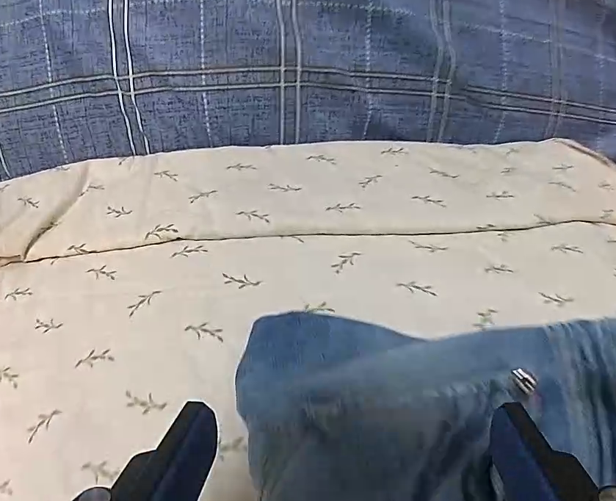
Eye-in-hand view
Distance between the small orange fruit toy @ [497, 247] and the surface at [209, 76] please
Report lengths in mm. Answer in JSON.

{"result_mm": null}

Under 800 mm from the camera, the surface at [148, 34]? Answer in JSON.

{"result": true}

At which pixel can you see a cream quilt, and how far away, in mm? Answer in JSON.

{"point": [58, 315], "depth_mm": 262}

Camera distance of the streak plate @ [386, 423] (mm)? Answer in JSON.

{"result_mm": null}

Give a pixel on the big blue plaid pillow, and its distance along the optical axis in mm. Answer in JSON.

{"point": [221, 5], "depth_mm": 341}

